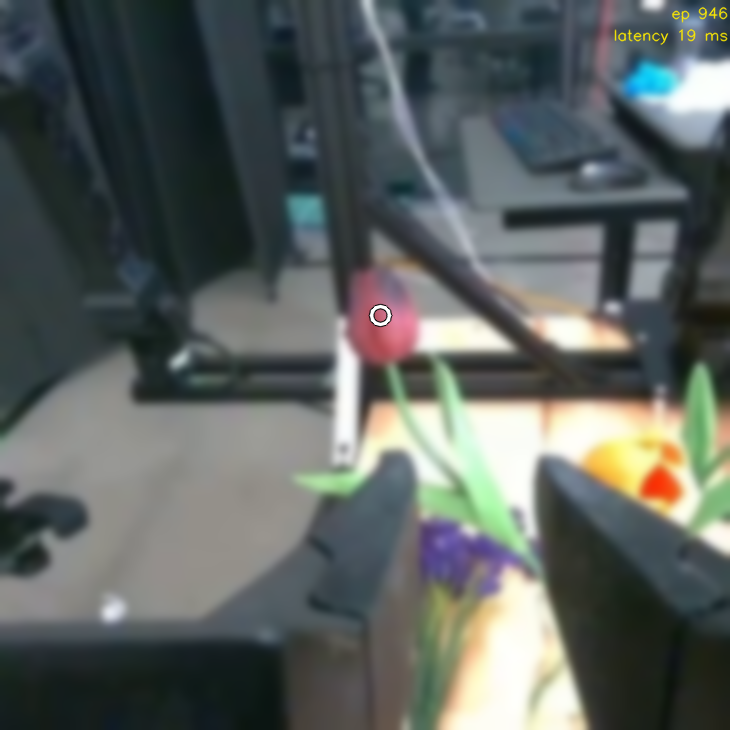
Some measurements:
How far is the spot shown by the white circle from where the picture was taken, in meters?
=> 0.299 m
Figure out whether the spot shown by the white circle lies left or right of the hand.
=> left
